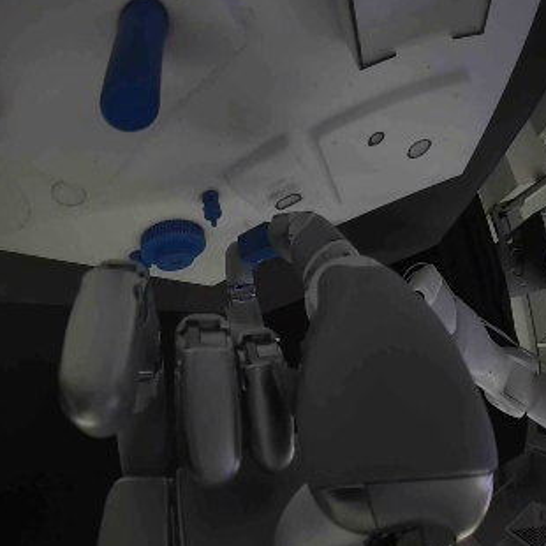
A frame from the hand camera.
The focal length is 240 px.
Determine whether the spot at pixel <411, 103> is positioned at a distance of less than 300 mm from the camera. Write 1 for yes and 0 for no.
1

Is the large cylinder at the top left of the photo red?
No, it's blue.

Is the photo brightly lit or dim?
Dim.

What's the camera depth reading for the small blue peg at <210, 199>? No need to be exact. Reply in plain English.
The camera depth at the small blue peg at <210, 199> is 179 mm.

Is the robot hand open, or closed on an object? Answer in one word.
Closed

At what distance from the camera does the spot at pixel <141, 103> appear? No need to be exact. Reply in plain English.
Relative to the camera, the spot at pixel <141, 103> sits at a depth of 52 mm.

